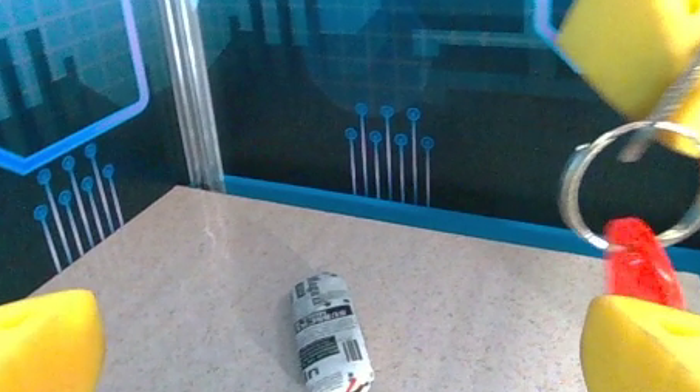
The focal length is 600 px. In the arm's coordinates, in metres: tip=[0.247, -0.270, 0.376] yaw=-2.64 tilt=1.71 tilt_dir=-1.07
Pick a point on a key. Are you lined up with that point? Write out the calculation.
Key: pixel (696, 74)
Where the gripper would land if lowered vertically: below the image
Gap right in the image ≈ 0.055 m
Gap up in the image ≈ 0.009 m
Image right, in the arm's axes = (cos(yaw), sin(yaw)) = (cos(-2.64), sin(-2.64)) = (-0.877, -0.481)
Image up, in the arm's axes = (-sin(yaw), cos(yaw)) = (0.481, -0.877)
Move = gap right × image right + gap up × image up = 0.055 × (-0.877, -0.481) + 0.009 × (0.481, -0.877) = (-0.044, -0.034) m
Target = tip + move = (0.247, -0.270) + (-0.044, -0.034) = (0.203, -0.304) m
Distance to move = √((-0.044)² + (-0.034)²) = 0.056 m
Lined up (within 0.02 m)? 0.056 ≥ 0.02, so no
